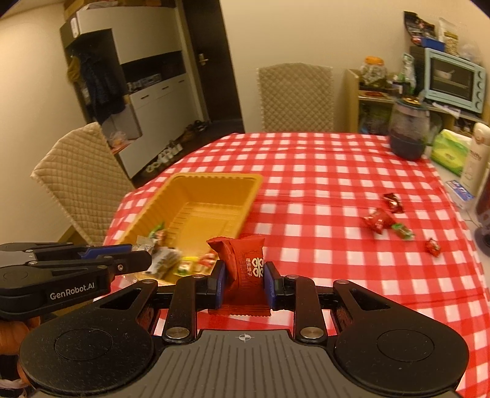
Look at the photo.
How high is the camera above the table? 0.302 meters
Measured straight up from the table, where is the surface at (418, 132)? 0.088 meters
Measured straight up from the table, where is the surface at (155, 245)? 0.023 meters
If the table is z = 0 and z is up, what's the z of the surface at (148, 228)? 0.035 meters
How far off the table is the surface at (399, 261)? 0.000 meters
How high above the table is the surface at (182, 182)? 0.049 meters
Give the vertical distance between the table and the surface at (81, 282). 0.216 meters
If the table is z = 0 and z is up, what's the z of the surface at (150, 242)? 0.032 meters
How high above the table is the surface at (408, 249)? 0.000 meters
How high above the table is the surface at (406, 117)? 0.121 meters
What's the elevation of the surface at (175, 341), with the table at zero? 0.245 meters
